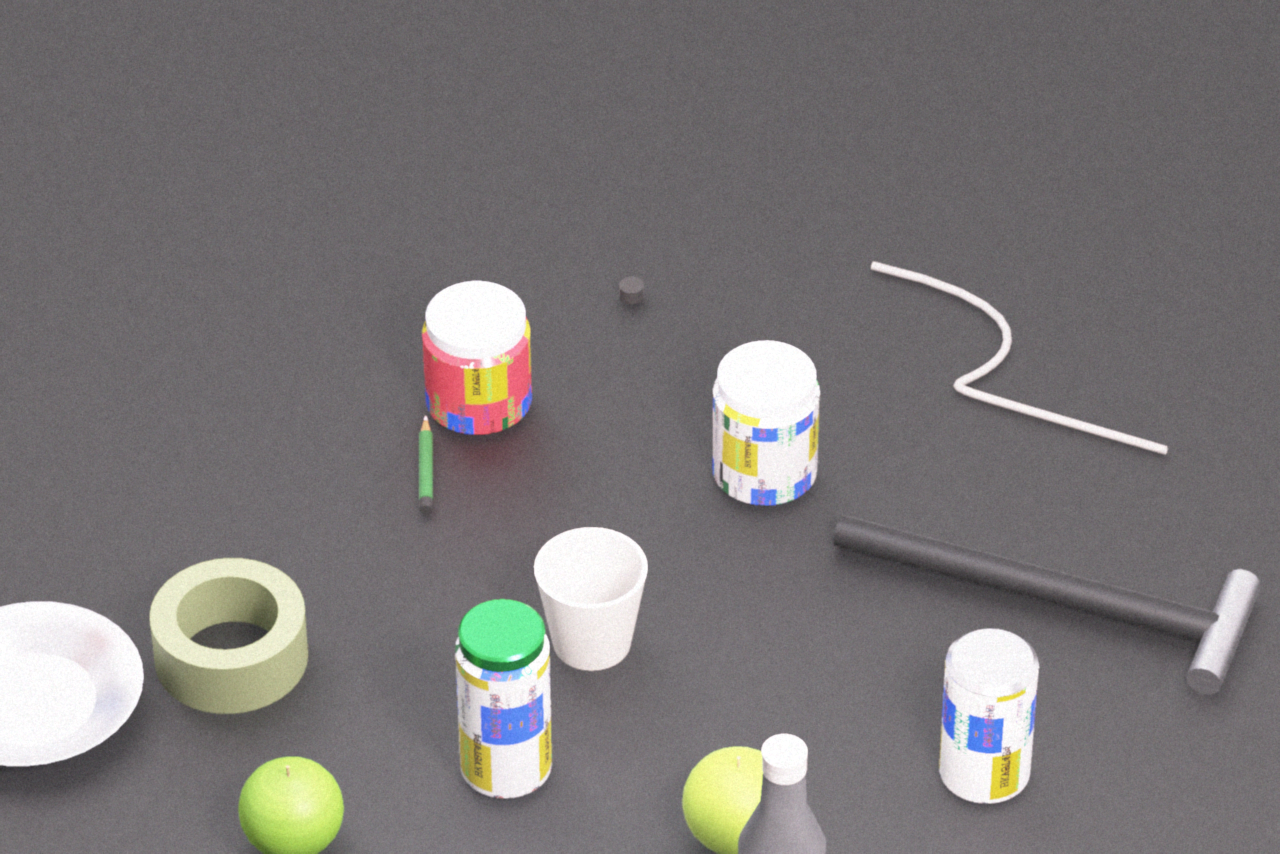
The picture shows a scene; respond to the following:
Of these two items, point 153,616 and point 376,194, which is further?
point 376,194

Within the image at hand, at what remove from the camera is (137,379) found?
3.75 meters

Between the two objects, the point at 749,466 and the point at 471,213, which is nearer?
the point at 749,466

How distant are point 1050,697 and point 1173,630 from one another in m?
0.11

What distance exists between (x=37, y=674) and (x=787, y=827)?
65.1 cm

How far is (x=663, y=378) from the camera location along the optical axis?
3751 millimetres

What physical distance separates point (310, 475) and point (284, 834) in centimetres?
41.7

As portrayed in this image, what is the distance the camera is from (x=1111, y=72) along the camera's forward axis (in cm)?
402.9

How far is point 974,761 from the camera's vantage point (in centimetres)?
338.6

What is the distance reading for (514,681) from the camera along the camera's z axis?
3335mm

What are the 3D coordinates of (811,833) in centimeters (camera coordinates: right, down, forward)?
(11.6, 27.5, 318.6)

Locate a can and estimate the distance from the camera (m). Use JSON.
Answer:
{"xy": [988, 716], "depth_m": 3.351}

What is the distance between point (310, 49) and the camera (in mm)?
4054

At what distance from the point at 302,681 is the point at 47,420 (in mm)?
357

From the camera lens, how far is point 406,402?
12.242ft

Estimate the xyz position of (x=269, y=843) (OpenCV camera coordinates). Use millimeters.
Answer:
(-263, 296, 3346)

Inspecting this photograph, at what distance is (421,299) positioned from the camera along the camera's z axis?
3.82m

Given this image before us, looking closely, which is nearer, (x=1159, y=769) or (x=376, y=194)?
(x=1159, y=769)
